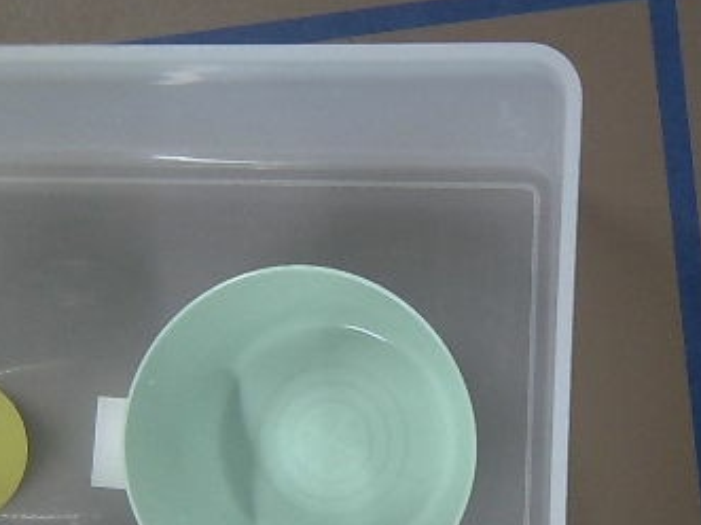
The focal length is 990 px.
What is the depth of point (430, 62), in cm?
27.1
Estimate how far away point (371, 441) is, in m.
0.367
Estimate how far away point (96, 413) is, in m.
0.379
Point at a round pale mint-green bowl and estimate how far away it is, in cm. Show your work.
Location: (301, 411)
Opposite edges: (126, 447), (475, 447)
Size in the image = 475 - 126 = 349 px
Actual size ≈ 11.8 cm
Distance = focal length * actual size / size in the image = 990 * 11.8 / 349 = 33.5 cm
